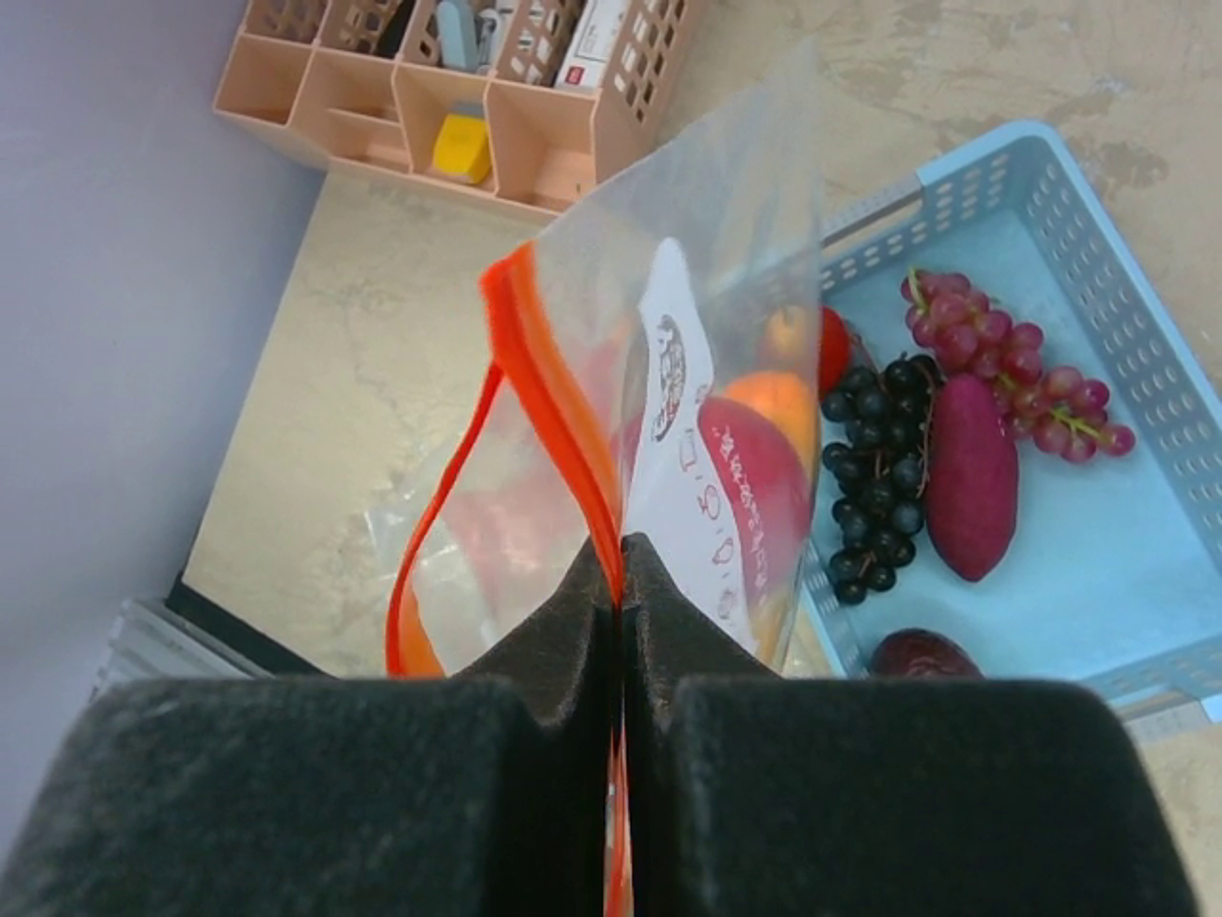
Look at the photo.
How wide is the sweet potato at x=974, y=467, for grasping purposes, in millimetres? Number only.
45
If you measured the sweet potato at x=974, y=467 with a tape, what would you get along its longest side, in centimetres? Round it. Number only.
11
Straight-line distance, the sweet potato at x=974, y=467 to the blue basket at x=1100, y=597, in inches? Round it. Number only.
4
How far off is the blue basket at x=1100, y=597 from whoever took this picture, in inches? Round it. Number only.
16
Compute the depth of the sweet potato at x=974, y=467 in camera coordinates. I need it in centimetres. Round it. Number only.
39
